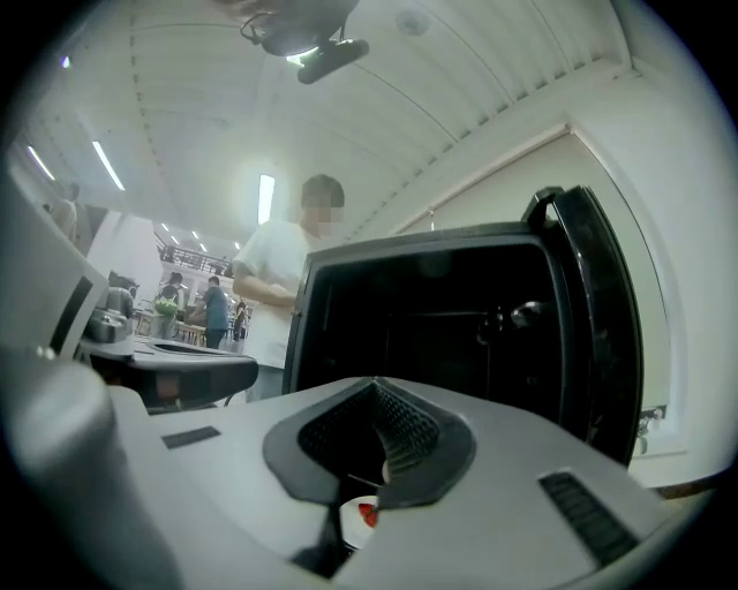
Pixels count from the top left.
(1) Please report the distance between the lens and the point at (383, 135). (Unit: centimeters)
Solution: Approximately 141.3 cm.
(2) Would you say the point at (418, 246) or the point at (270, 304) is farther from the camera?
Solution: The more distant is the point at (270, 304).
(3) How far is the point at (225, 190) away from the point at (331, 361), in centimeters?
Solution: About 320.3 cm apart.
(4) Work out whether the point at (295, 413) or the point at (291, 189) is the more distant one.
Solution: The point at (291, 189), by depth.
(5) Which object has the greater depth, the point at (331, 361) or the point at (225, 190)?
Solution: The farther one is the point at (225, 190).
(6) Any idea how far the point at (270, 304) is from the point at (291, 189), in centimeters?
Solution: The distance is about 231.6 cm.
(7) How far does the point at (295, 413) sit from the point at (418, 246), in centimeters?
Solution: My estimate is 20.5 cm.
